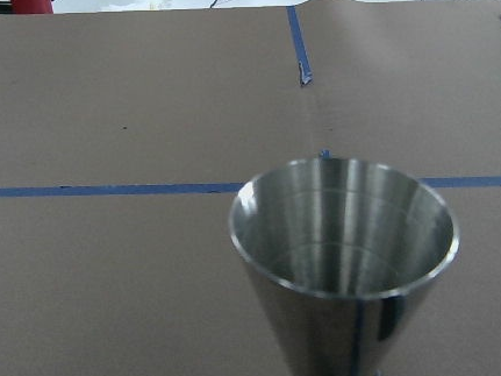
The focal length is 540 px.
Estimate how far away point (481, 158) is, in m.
0.353
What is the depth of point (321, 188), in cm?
13.9
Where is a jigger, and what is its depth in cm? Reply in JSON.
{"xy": [344, 242], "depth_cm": 14.1}
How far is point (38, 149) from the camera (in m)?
0.390
